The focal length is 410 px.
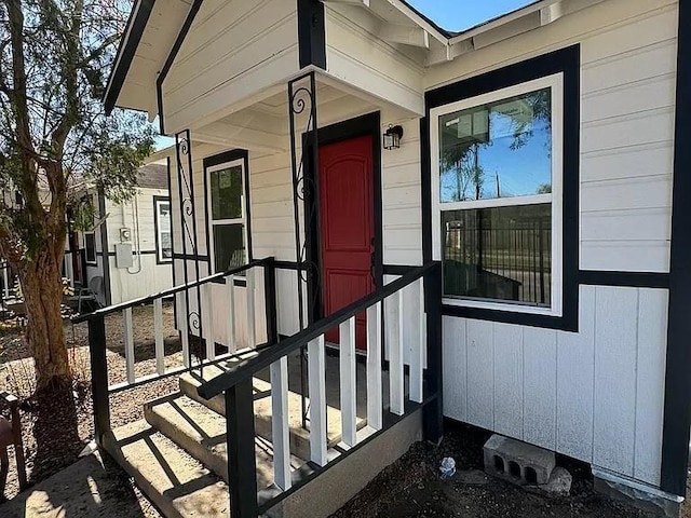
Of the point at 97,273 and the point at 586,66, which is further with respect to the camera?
the point at 97,273

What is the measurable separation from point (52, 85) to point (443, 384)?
453 centimetres

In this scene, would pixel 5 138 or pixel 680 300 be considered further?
pixel 5 138

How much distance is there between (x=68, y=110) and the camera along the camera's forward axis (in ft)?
13.4

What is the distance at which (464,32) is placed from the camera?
259cm

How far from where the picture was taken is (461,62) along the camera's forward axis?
2857mm

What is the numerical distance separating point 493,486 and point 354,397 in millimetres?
1122

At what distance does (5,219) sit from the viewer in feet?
13.2

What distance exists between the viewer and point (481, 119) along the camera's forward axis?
9.28 feet

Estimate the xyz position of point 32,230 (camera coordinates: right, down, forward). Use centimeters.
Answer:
(-307, -28, 407)

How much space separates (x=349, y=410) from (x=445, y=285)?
125 centimetres

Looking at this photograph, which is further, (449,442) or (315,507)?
(449,442)

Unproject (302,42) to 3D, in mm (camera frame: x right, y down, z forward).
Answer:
(-225, -1144, 2191)

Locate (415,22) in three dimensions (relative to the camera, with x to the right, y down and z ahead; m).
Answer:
(0.40, -1.37, 2.40)

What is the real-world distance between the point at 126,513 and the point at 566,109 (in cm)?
358

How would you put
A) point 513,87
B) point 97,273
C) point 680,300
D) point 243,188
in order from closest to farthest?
point 680,300
point 513,87
point 243,188
point 97,273

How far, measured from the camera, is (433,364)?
3.01 meters

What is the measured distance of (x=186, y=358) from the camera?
4031 millimetres

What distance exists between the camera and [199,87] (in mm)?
3182

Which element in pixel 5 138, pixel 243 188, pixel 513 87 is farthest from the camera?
pixel 243 188

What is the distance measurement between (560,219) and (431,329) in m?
1.14

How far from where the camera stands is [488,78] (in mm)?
2732

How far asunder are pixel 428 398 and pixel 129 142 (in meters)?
4.10
